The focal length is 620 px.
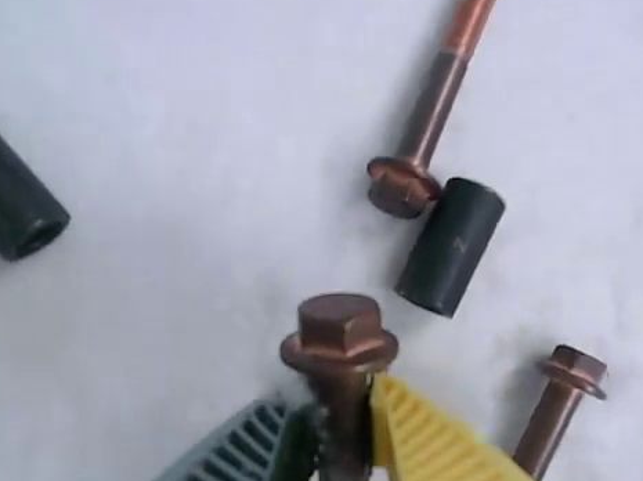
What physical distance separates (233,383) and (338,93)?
0.285ft

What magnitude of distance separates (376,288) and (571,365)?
58mm

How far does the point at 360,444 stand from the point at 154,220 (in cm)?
8.5

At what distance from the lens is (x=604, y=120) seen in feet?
0.633

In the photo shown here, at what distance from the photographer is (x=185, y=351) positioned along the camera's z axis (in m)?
0.168

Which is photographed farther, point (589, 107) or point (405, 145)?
point (589, 107)

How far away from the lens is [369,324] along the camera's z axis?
118 mm

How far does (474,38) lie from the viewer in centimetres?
17.7

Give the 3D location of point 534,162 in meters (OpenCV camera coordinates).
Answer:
(0.065, -0.024, 0.188)

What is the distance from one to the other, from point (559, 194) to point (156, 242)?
0.119 m

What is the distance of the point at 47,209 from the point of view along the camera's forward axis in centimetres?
15.4

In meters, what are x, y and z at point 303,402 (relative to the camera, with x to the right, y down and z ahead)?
(-0.003, 0.031, 0.118)

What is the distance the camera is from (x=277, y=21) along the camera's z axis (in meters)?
0.180

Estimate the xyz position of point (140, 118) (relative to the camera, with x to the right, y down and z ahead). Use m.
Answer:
(-0.048, -0.033, 0.173)

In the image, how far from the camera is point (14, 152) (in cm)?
15.7

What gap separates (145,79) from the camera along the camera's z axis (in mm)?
174

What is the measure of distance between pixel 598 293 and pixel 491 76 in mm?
74

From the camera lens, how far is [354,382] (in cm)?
11.7

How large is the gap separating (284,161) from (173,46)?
0.042 m

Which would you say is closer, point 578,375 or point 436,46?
point 578,375
